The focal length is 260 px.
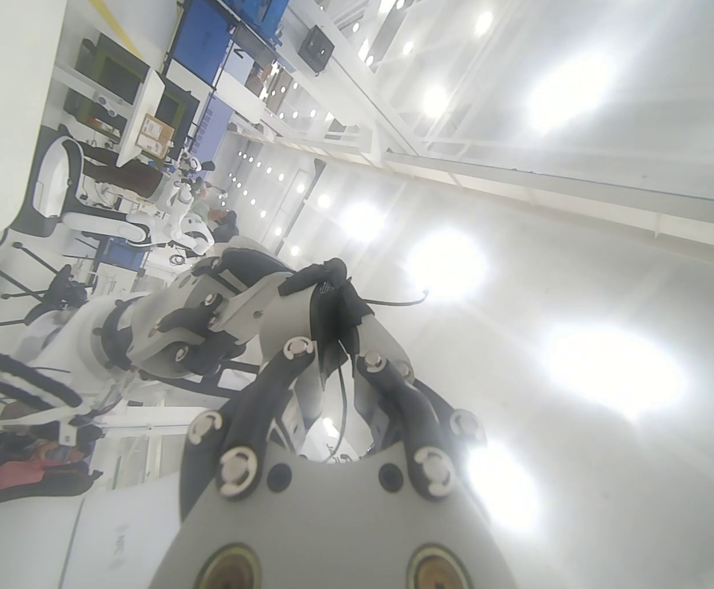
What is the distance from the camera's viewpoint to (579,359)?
302.8 centimetres

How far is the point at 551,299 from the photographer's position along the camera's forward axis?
10.848ft

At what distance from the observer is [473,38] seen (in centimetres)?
442.2

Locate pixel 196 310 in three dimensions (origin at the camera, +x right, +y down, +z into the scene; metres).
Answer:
(-0.092, 0.009, 0.141)

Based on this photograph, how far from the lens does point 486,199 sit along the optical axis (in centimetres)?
410.3

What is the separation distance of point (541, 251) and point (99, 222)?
4649mm

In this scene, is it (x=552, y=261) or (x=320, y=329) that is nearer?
(x=320, y=329)

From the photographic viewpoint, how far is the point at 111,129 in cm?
226.8

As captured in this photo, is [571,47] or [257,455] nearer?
[257,455]

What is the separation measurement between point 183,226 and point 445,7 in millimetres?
6311

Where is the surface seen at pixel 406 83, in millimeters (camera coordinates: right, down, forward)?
(987, -4297, 5324)

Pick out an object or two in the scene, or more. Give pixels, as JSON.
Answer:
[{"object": "zip tie", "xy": [399, 304]}]

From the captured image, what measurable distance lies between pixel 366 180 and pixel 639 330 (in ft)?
16.189

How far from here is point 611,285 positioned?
9.846 ft

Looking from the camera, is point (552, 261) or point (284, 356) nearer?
point (284, 356)

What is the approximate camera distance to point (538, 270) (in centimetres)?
346.2

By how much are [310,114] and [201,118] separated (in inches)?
103.56

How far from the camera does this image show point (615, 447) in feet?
8.872
